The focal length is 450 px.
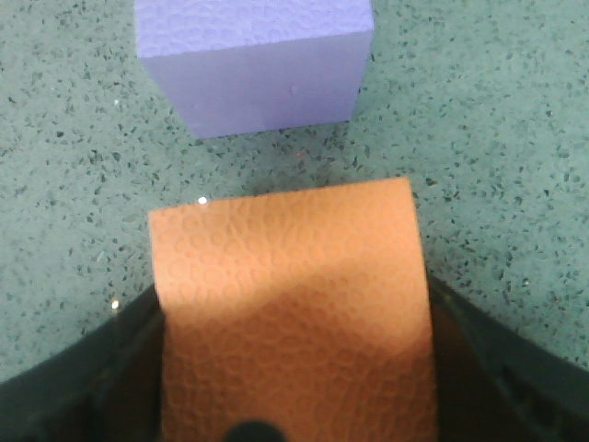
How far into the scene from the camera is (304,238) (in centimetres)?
9.9

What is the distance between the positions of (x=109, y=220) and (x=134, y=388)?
100 millimetres

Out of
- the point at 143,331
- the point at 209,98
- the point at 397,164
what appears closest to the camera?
the point at 143,331

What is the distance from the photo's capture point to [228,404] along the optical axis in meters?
0.093

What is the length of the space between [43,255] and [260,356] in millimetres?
112

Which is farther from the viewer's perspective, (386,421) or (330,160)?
(330,160)

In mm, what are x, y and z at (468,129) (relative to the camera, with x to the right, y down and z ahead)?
(65, -27, 171)

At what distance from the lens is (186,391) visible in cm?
9.3

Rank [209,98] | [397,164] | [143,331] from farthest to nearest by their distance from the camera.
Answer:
[397,164]
[209,98]
[143,331]

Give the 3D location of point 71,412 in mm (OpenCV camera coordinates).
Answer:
(-31, 30, 64)

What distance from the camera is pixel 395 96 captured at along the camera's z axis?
0.175m

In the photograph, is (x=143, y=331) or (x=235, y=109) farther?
(x=235, y=109)

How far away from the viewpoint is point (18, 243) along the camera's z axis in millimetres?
167

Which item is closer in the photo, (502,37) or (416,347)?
(416,347)

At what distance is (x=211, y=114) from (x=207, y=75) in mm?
27

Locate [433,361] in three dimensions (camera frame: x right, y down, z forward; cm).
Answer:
(2.9, 3.4, 9.6)

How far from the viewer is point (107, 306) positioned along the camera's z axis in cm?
16.1

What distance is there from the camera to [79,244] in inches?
6.55

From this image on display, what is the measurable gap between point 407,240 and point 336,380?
3.3 centimetres

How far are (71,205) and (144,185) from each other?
2.8cm

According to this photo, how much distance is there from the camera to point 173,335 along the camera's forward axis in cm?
9.5

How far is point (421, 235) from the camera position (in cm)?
16.2

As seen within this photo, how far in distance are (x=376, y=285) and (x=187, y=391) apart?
45 millimetres
